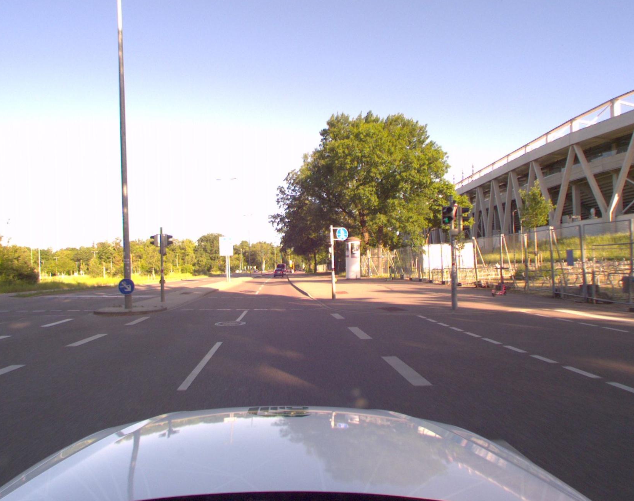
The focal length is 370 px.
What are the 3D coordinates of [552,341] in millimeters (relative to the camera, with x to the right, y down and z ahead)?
(4155, 1625, 7191)

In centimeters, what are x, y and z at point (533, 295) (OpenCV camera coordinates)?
(890, 188, 1673)

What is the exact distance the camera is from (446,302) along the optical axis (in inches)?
550

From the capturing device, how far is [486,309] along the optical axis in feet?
38.3

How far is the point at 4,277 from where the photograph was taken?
27.8 metres

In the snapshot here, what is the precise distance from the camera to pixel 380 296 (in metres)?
18.1

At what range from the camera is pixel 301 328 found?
906 cm

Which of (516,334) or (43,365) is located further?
(516,334)

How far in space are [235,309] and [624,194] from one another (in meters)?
83.0

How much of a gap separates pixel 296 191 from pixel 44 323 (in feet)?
209

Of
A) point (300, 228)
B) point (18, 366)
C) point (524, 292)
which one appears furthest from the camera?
point (300, 228)

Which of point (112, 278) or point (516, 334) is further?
point (112, 278)

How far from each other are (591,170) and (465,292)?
6537 cm

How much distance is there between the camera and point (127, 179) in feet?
42.4

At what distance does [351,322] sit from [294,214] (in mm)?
60135

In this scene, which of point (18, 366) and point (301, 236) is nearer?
point (18, 366)

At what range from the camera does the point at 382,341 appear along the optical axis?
7518 millimetres

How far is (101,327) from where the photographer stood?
9.57 meters

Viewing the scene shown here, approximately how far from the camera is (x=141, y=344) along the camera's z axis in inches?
287

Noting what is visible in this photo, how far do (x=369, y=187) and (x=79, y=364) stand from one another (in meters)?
38.9

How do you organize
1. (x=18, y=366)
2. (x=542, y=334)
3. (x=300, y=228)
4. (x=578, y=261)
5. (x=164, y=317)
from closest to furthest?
(x=18, y=366) < (x=542, y=334) < (x=164, y=317) < (x=578, y=261) < (x=300, y=228)

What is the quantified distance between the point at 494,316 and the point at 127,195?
12.4 metres

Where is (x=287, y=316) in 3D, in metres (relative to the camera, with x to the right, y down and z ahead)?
(-0.98, 2.03, 11.42)
